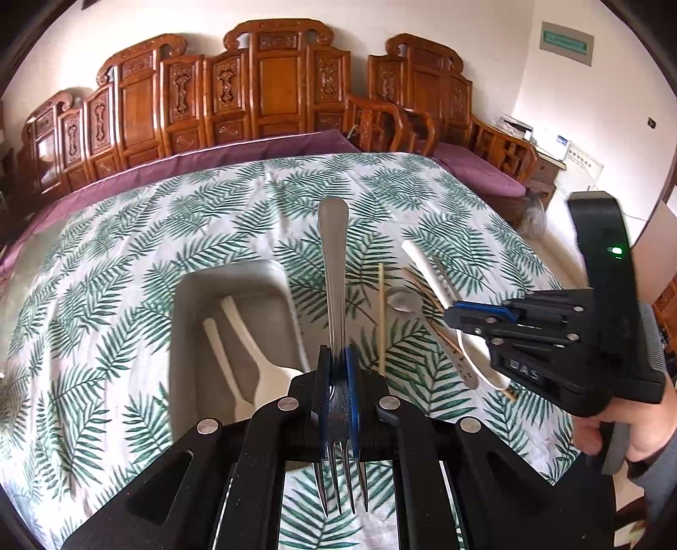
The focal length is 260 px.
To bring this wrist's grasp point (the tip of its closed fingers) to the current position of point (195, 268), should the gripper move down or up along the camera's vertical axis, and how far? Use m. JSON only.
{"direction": "up", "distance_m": 0.062}

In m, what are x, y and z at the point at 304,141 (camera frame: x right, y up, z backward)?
(-0.146, 0.634, -0.995)

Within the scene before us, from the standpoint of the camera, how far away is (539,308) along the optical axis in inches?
5.96

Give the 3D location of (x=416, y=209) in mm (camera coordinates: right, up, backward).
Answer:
(152, 154, -477)

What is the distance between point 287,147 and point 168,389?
102.0 centimetres

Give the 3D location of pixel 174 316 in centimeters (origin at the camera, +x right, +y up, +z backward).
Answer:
(-15.8, -2.8, -21.6)

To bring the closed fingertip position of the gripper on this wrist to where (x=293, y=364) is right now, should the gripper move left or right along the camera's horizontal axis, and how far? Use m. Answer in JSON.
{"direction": "left", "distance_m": 0.045}

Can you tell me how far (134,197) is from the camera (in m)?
0.458

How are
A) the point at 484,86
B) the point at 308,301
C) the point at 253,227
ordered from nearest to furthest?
the point at 308,301, the point at 253,227, the point at 484,86

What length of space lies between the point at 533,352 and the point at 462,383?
0.539 feet

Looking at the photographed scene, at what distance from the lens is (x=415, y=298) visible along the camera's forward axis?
0.327 meters

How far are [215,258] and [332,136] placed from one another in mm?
972

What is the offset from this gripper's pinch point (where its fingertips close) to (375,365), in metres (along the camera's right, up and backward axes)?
(0.039, -0.046, -0.131)

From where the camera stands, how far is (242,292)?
0.958ft

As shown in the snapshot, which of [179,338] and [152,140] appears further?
[152,140]

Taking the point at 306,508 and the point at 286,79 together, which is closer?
the point at 306,508

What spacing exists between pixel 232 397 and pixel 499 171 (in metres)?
1.454

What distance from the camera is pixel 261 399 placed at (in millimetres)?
216

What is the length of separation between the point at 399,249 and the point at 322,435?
1.143 ft

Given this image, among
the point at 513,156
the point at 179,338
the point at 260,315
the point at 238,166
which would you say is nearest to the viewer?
the point at 179,338

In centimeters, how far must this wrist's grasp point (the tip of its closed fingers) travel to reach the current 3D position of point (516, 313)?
14.0

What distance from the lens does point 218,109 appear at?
35.31 inches

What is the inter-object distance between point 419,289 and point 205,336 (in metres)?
0.274

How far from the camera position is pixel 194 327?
25.6cm

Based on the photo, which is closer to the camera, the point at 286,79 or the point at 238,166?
the point at 238,166

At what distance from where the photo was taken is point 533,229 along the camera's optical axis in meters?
1.387

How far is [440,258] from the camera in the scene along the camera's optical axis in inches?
15.24
